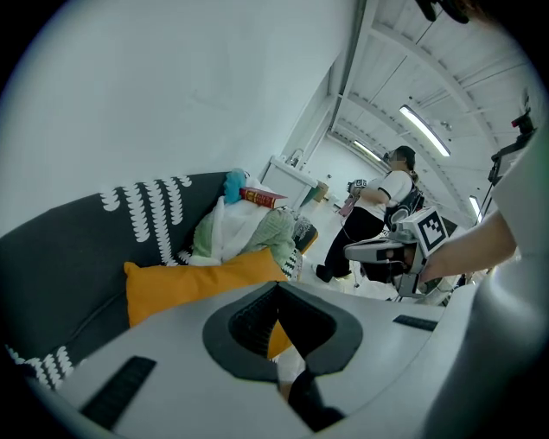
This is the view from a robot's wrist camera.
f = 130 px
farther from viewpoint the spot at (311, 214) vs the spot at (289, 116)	The spot at (311, 214)
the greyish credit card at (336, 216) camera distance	Not in this picture
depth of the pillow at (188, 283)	28.0cm
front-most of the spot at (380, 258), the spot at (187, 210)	The spot at (380, 258)
